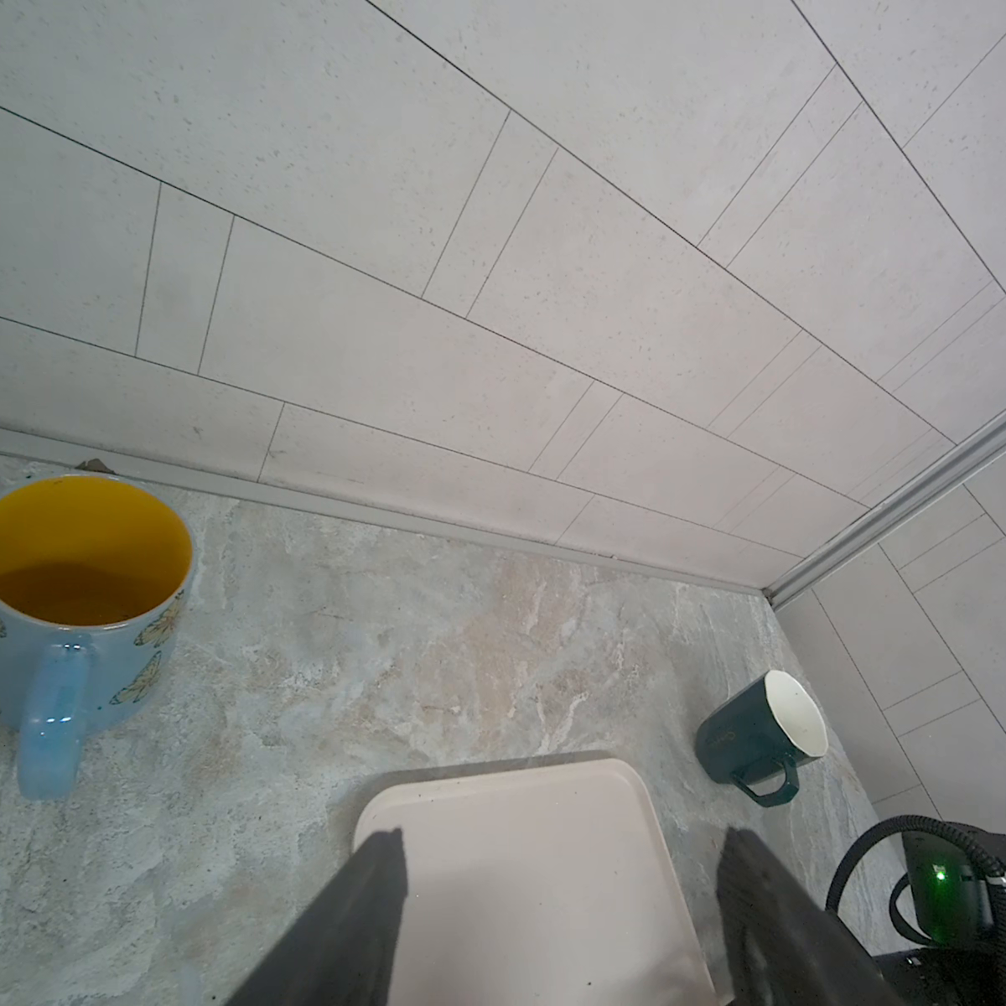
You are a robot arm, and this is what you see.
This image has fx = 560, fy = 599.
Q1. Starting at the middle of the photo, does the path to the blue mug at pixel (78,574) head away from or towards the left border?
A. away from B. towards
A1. B

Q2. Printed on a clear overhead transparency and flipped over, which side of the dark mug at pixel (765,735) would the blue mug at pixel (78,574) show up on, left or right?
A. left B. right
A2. B

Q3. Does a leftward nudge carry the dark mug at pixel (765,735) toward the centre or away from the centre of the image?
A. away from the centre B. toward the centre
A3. B

